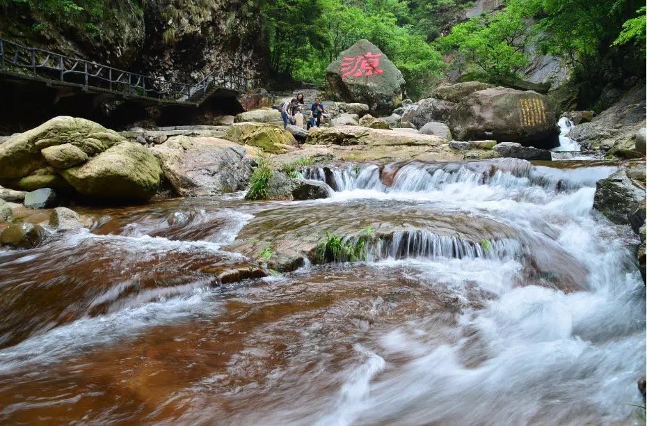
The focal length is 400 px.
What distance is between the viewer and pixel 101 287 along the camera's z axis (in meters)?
3.56

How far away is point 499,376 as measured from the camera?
2.39 metres

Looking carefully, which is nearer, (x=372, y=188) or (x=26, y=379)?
(x=26, y=379)

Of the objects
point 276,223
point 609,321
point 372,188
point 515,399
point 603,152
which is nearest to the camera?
point 515,399

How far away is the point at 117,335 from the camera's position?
2.85 metres

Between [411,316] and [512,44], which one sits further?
[512,44]

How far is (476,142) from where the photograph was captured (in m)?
12.0

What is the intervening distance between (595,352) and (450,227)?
2602mm

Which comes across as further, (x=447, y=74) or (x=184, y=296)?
(x=447, y=74)

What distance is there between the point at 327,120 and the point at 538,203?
13.8m

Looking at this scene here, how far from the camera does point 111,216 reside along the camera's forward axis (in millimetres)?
6668

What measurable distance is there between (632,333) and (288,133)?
12.1m

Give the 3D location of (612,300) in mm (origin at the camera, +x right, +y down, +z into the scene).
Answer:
(2607, 788, 3570)

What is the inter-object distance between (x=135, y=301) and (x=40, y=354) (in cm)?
86

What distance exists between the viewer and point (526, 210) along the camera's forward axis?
6.36 m

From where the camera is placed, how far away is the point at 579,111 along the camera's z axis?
60.9 feet

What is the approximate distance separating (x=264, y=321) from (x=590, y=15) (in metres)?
18.3

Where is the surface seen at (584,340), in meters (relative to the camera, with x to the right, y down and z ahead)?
(1.87, 0.91, 2.83)

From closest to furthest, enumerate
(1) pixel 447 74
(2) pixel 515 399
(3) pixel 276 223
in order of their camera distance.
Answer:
(2) pixel 515 399, (3) pixel 276 223, (1) pixel 447 74

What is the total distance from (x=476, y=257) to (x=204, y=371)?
129 inches

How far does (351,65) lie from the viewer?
2412 centimetres

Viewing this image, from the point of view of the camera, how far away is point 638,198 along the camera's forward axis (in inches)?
199

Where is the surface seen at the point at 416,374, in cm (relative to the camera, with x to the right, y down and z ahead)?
(57, 100, 245)
